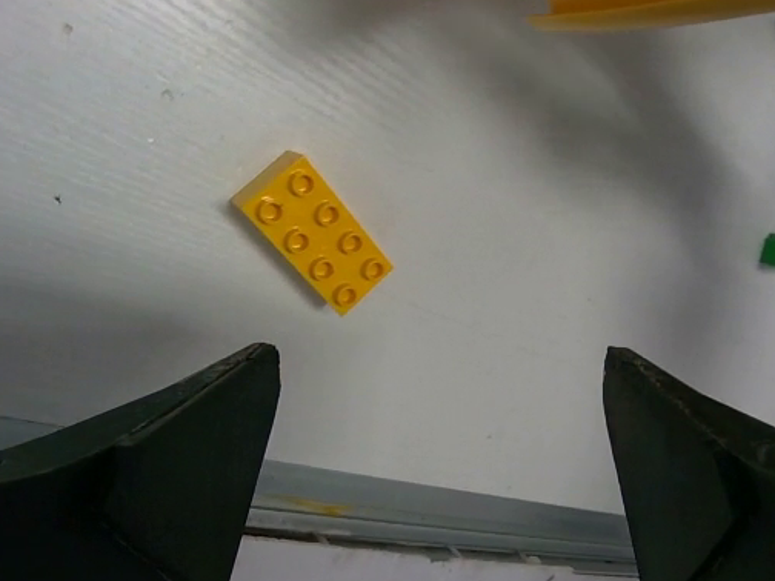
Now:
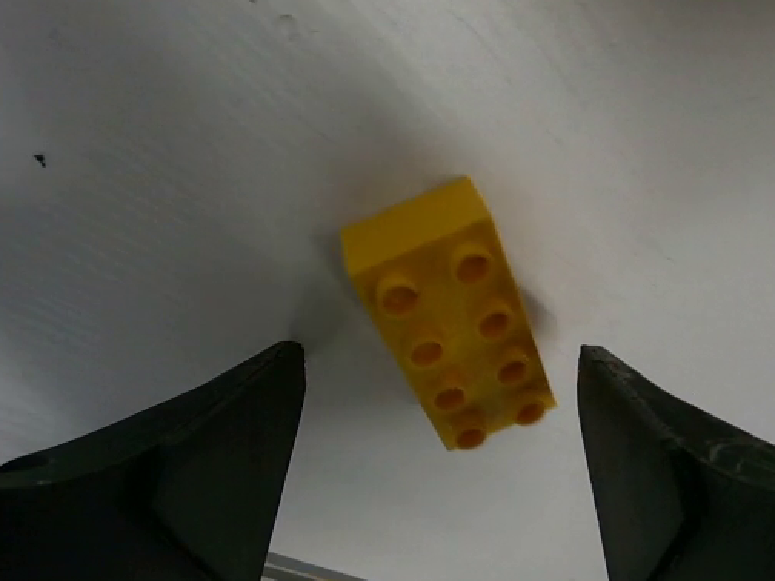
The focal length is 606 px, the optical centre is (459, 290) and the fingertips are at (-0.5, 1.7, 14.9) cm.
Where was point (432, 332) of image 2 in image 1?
[298, 228]
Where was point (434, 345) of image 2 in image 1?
[301, 235]
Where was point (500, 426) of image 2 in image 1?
[362, 283]
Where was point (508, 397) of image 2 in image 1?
[358, 261]
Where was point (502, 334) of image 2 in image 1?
[338, 222]
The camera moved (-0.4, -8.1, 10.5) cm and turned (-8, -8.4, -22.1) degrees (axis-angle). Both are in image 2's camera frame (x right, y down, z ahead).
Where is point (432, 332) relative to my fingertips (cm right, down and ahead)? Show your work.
In image 1: (298, 228)
Lens distortion: small
Corrected for the turn = (298, 228) rotated by (8, 8.4, 22.1) degrees = (436, 105)
Disparity in y = 105 - 332 = -227 px
Pixels from centre = 105 - 290 = -185 px
Depth = (focal length * move down - pixels from centre * move ahead) / disparity = (606 * (-8.1) - (-185) * 10.5) / (-227) = (-4908.6 - (-1942.5)) / (-227) = -2966.1 / (-227) = 13.1 cm
Right of the camera = (x - centre x) * depth / focal length = (432 - 459) * 13.1 / 606 = -0.6 cm
Down from the camera = (y - centre y) * depth / focal length = (332 - 290) * 13.1 / 606 = 0.9 cm
Offset = (right, down, depth) - fingertips = (-0.6, 0.9, 13.1) - (-0.5, 1.7, 14.9) = (-0.1, -0.8, -1.8) cm
Would closing now pinch that exact spot? no
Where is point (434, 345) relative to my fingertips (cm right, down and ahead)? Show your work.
In image 1: (301, 235)
Lens distortion: small
Corrected for the turn = (301, 235) rotated by (8, 8.4, 22.1) degrees = (436, 113)
Disparity in y = 113 - 345 = -232 px
Pixels from centre = 113 - 290 = -177 px
Depth = (focal length * move down - pixels from centre * move ahead) / disparity = (606 * (-8.1) - (-177) * 10.5) / (-232) = (-4908.6 - (-1858.5)) / (-232) = -3050.1 / (-232) = 13.1 cm
Right of the camera = (x - centre x) * depth / focal length = (434 - 459) * 13.1 / 606 = -0.5 cm
Down from the camera = (y - centre y) * depth / focal length = (345 - 290) * 13.1 / 606 = 1.2 cm
Offset = (right, down, depth) - fingertips = (-0.5, 1.2, 13.1) - (-0.5, 1.7, 14.9) = (0.0, -0.5, -1.8) cm
Would closing now pinch that exact spot? maybe
